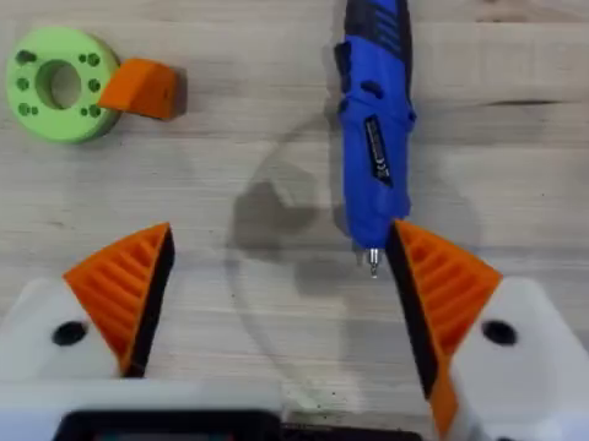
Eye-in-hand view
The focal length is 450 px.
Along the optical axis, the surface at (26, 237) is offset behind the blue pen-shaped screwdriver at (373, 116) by 7 cm.
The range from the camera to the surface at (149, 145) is 36 cm.
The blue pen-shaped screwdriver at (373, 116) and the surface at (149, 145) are 18 cm apart.
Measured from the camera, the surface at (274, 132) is 36 cm away.
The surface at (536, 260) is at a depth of 36 cm.
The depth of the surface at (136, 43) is 35 cm.
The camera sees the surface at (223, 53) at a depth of 35 cm.
